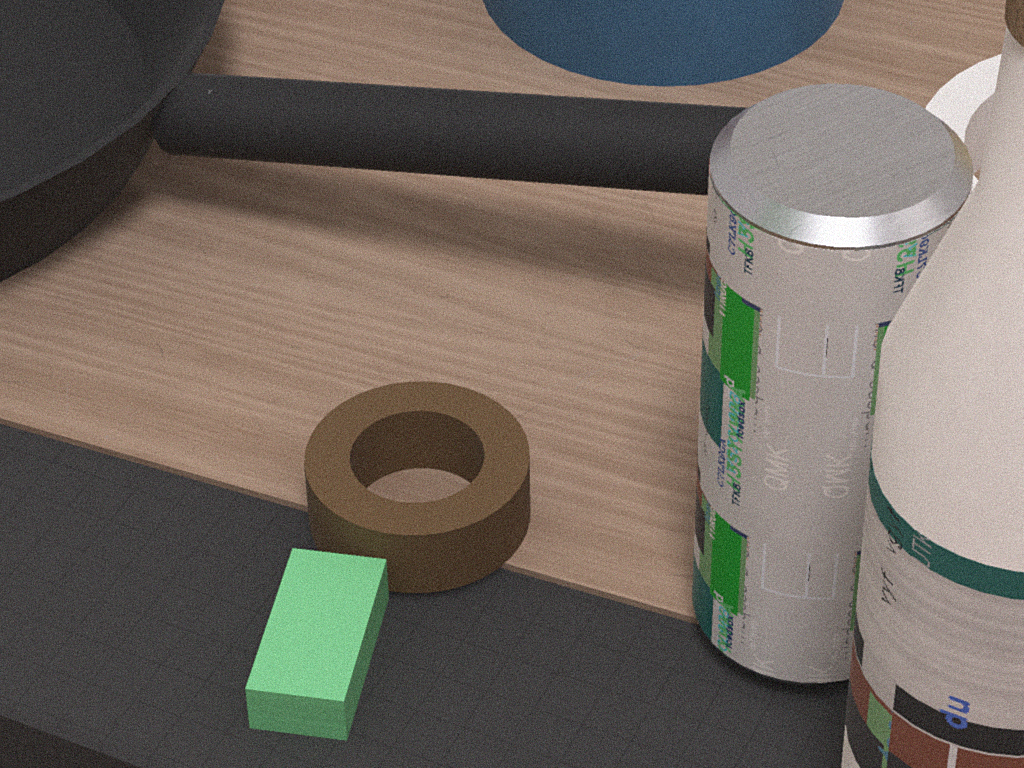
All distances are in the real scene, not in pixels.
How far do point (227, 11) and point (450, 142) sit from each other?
16.4cm

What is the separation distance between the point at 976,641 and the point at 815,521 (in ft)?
0.27

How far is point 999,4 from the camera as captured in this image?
0.85 m

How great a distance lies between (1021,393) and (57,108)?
15.39 inches

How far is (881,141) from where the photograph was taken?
57.7 centimetres

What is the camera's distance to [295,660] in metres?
0.64

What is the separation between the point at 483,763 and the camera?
2.079 ft

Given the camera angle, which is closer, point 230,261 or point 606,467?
point 606,467

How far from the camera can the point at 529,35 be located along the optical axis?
830 millimetres

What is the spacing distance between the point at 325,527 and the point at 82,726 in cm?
7.4

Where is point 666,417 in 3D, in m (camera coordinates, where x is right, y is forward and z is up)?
(0.039, 0.715, -0.008)

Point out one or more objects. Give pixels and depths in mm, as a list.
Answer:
- block (318, 644): 643 mm

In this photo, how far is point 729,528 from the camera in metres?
0.62

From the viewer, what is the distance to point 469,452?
69.1cm

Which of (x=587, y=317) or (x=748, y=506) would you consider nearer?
(x=748, y=506)

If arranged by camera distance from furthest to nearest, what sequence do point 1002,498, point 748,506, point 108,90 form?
1. point 108,90
2. point 748,506
3. point 1002,498

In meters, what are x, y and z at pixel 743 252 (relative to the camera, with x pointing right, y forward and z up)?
(0.046, 0.571, 0.026)

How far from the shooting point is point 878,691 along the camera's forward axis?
0.56 meters
